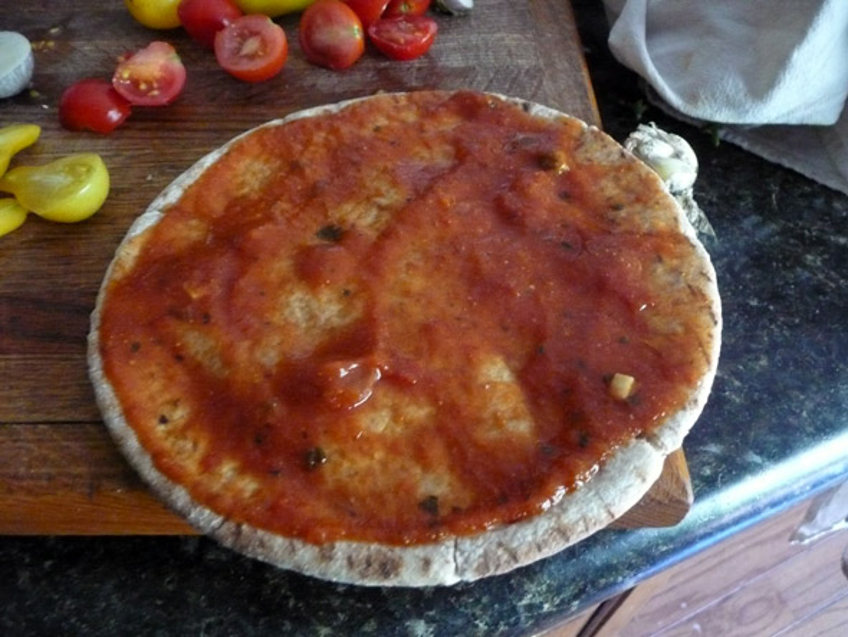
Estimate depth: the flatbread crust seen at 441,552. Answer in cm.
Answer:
Approx. 44.6 centimeters
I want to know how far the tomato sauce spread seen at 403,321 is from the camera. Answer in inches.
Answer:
Approx. 19.5 inches
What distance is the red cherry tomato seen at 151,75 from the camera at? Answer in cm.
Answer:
Approx. 60.6 centimeters
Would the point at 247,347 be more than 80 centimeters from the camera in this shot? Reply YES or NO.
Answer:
NO
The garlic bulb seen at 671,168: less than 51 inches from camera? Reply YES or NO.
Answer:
YES
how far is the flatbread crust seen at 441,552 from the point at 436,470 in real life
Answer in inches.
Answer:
Approx. 1.2 inches
